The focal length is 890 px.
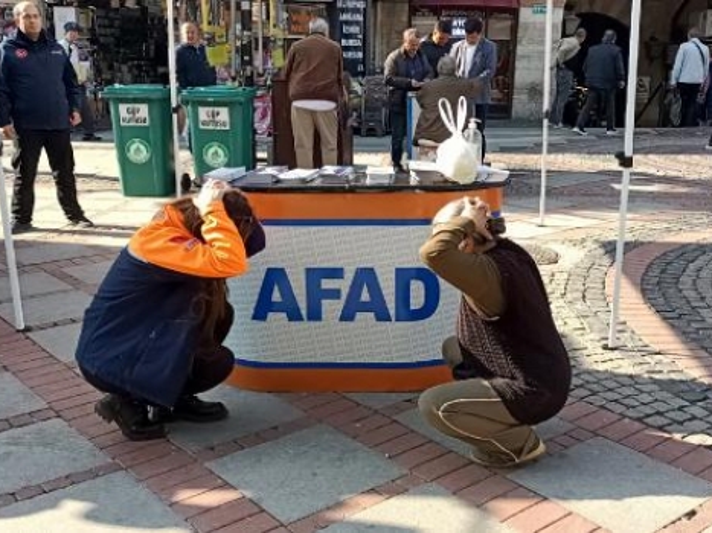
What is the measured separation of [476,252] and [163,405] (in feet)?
4.45

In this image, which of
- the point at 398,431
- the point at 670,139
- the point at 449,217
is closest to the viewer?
the point at 449,217

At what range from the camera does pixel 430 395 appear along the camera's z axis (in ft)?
11.0

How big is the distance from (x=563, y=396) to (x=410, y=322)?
0.93m

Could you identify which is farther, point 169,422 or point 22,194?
point 22,194

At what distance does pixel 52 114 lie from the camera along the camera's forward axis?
710 cm

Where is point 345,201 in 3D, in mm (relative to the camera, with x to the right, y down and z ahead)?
(-46, -281, 3858)

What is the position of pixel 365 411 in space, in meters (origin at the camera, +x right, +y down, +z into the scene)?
(0.04, 0.64, 3.90)

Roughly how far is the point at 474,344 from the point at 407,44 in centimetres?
725

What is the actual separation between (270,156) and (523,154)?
13.3ft

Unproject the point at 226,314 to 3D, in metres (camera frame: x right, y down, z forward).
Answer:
(-0.54, 0.20, 3.76)

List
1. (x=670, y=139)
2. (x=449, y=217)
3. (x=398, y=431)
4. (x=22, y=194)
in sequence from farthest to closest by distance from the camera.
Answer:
(x=670, y=139) → (x=22, y=194) → (x=398, y=431) → (x=449, y=217)

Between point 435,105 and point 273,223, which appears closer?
point 273,223

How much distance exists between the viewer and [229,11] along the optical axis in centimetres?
1369

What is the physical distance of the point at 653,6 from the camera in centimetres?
1899

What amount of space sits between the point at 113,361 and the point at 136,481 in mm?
467

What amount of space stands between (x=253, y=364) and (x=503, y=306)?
1.45m

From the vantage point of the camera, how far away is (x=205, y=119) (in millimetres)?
8897

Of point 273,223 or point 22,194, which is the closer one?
point 273,223

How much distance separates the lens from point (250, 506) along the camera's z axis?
3.13m

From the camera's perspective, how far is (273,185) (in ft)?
12.8

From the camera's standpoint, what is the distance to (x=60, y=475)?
132 inches

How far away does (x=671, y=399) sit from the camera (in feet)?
13.1
